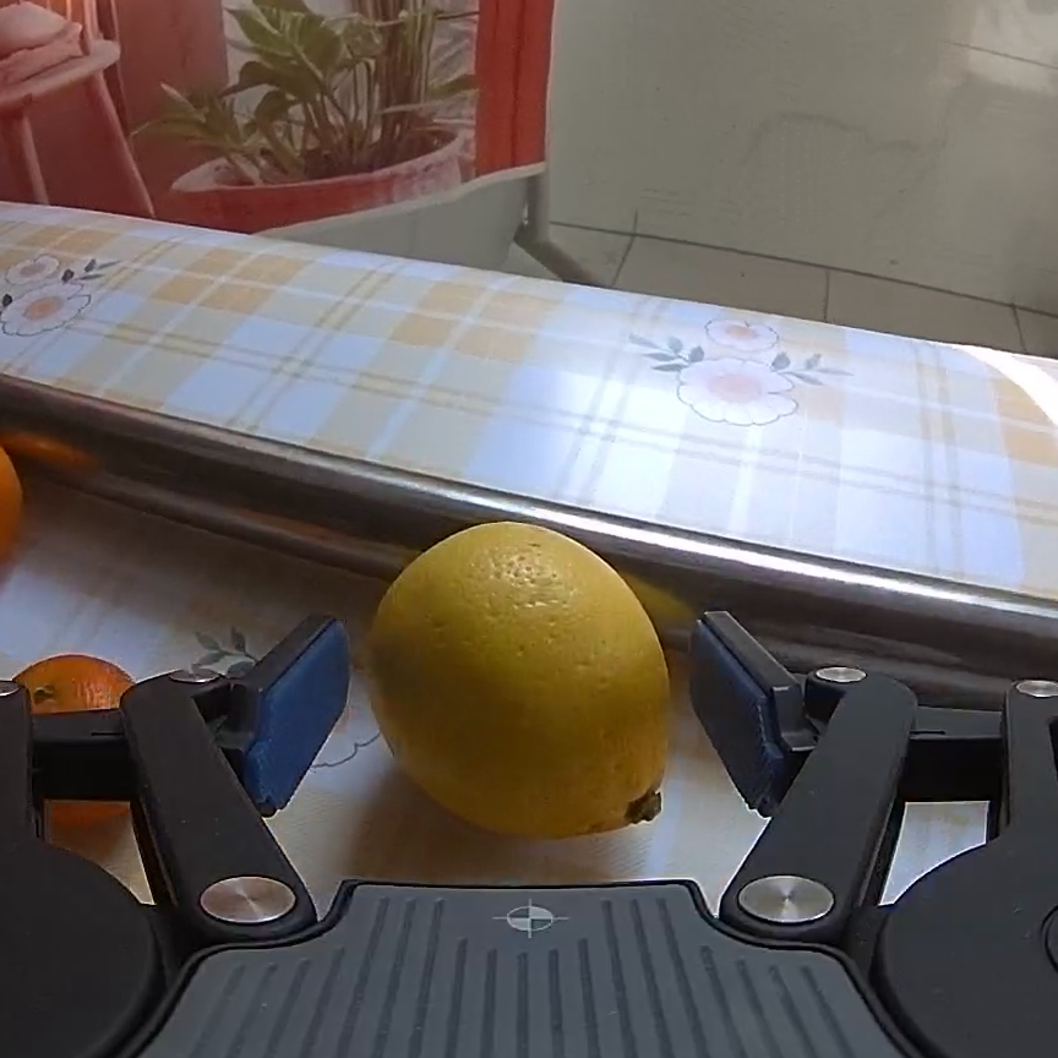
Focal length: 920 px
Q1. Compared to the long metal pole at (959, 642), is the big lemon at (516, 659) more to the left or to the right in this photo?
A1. left

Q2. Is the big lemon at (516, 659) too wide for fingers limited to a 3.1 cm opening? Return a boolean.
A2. True

